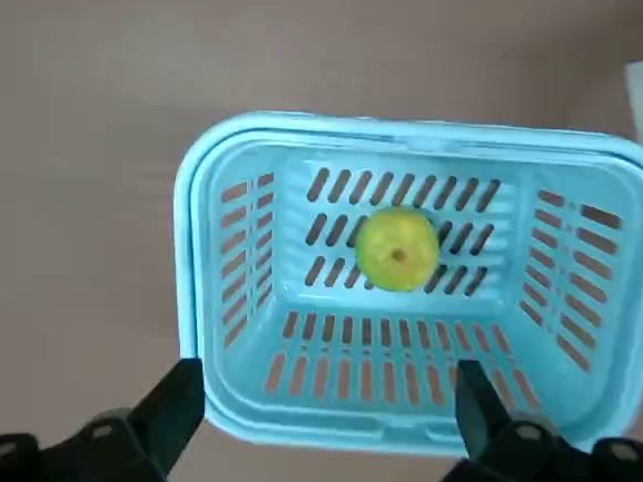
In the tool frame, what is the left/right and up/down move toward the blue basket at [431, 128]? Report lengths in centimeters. Go 5.2 cm to the right and 9.6 cm up.
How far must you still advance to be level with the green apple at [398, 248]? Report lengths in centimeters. Around 23.8 cm forward.
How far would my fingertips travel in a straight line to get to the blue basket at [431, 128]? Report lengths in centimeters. About 16.3 cm from the blue basket at [431, 128].
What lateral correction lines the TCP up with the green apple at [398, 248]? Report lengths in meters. 0.043 m to the right, roughly.
